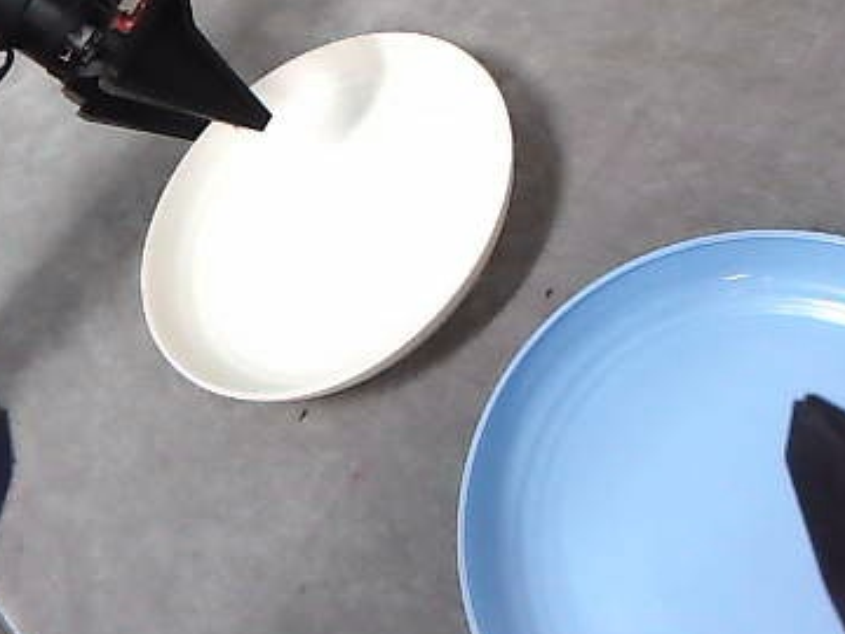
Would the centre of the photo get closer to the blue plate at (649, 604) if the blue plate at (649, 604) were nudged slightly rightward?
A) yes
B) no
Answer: B
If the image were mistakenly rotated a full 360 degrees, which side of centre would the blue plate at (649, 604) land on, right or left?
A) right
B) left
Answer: A
